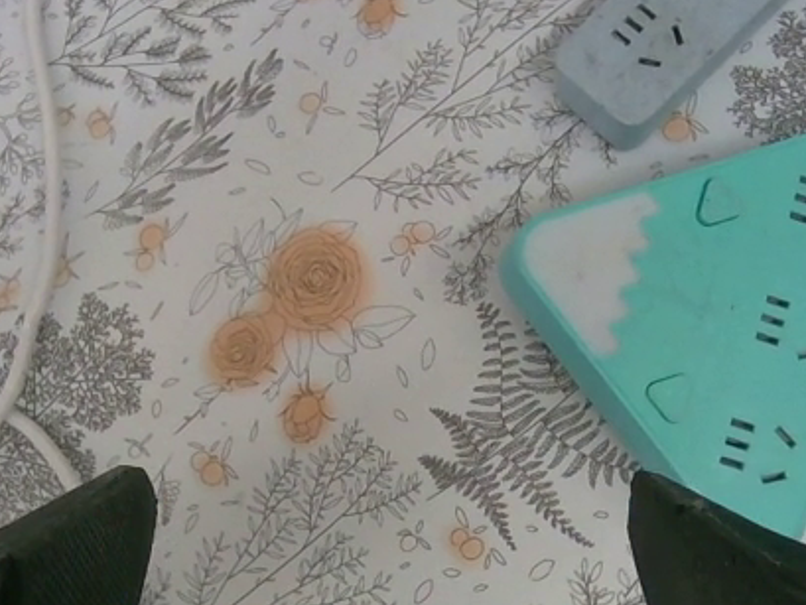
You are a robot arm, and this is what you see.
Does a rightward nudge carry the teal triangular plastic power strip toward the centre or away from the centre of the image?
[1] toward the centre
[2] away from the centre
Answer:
[2]
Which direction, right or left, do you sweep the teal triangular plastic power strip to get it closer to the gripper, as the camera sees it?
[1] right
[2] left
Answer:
[2]
